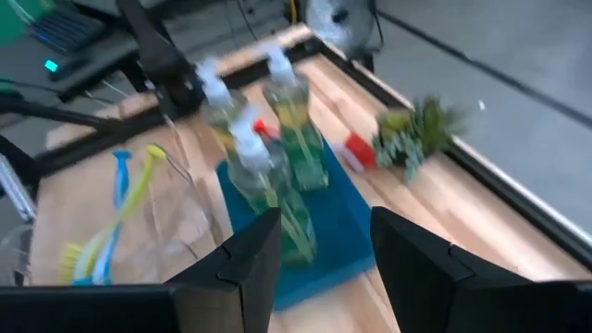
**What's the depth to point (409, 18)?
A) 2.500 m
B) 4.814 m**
A) 2.500 m

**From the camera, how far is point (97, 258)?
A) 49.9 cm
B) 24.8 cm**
A) 49.9 cm

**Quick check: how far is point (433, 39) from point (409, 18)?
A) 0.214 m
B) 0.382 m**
B) 0.382 m

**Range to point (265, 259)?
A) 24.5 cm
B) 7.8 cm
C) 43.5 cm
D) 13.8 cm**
B) 7.8 cm

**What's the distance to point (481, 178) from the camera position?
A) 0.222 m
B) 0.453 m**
B) 0.453 m

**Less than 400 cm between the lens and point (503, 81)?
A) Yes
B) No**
A) Yes

